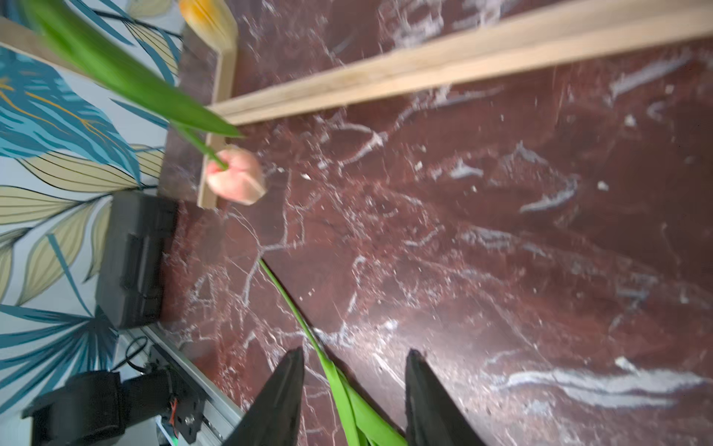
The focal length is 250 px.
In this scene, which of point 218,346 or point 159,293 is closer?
point 218,346

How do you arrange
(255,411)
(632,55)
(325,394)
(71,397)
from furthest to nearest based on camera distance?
(71,397) > (325,394) > (632,55) > (255,411)

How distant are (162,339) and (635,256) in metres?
0.650

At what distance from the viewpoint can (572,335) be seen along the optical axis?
0.163 meters

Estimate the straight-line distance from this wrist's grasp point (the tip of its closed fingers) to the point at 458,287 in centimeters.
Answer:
14.0

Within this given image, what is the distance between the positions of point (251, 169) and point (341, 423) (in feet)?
0.797

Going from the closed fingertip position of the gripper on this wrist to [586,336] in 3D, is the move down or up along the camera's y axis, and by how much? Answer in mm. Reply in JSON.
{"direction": "down", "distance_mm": 19}

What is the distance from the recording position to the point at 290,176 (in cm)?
33.0

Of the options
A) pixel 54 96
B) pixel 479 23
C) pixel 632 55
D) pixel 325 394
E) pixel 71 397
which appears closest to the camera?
pixel 632 55

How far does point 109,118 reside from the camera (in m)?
0.561

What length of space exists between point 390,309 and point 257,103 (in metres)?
0.275

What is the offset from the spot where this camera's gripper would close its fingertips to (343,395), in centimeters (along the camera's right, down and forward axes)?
(-0.7, 10.6, 14.4)

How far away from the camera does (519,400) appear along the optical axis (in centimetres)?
17.5

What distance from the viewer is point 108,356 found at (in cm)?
60.3

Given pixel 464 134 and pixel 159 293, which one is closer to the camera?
pixel 464 134

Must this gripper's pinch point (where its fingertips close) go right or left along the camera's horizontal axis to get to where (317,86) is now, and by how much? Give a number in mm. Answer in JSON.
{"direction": "left", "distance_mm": 34}

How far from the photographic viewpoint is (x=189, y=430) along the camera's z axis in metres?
0.375

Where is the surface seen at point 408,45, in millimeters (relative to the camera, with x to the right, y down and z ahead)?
(59, -164, 253)

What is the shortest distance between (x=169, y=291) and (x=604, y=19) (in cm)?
65.3

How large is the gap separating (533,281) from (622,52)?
151mm

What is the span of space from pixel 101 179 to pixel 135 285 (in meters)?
0.270

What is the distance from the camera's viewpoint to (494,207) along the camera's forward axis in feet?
0.642

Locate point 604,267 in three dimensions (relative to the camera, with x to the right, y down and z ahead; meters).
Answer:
(0.161, 0.028, 0.158)

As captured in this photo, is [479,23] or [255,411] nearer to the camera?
[255,411]

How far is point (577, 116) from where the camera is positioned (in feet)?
0.568

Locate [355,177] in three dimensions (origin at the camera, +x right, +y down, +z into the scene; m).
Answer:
(0.006, -0.043, 0.272)

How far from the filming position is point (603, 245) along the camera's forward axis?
0.159 metres
